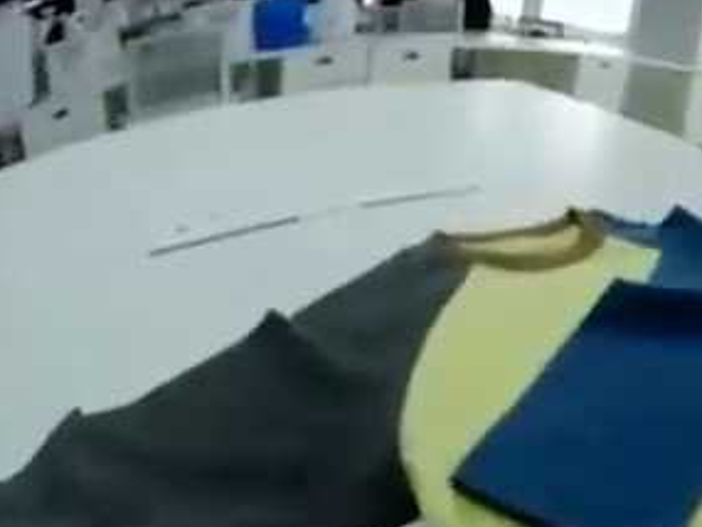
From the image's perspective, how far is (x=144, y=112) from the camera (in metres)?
2.018

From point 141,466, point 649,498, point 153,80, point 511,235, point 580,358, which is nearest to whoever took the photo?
point 649,498

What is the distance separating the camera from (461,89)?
37.91 inches

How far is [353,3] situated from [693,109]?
2.795 m

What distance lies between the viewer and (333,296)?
12.36 inches

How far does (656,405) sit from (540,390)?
0.183 ft

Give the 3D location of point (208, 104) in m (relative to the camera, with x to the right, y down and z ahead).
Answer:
(-0.631, -0.664, 2.084)

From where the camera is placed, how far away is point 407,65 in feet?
7.651

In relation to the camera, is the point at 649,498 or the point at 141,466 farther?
the point at 141,466

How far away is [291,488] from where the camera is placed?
0.624ft

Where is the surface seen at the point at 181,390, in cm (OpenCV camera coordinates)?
(-8.8, 5.8, 25.0)

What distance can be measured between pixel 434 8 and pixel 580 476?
154.92 inches

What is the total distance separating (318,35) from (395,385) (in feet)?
7.865

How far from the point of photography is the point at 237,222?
428 mm

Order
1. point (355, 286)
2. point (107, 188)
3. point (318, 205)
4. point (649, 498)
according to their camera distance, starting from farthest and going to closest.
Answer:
1. point (107, 188)
2. point (318, 205)
3. point (355, 286)
4. point (649, 498)

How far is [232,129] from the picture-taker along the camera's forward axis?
0.753m

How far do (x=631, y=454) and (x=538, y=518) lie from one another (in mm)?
54

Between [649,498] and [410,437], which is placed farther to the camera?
[410,437]

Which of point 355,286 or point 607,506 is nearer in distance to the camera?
point 607,506

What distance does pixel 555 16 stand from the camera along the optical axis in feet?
16.260

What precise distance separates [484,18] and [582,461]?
4756 mm

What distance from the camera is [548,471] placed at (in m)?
0.178

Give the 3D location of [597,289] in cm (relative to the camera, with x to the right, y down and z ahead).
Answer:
(15.1, 1.4, 29.8)
